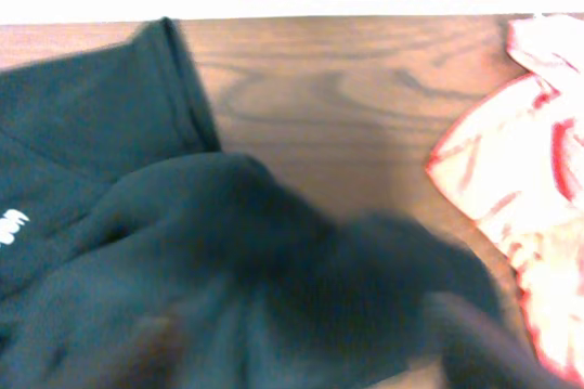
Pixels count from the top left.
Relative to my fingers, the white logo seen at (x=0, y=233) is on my left.
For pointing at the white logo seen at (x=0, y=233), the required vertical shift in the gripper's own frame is down.
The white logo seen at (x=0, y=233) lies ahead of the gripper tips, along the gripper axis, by 5.9 inches.
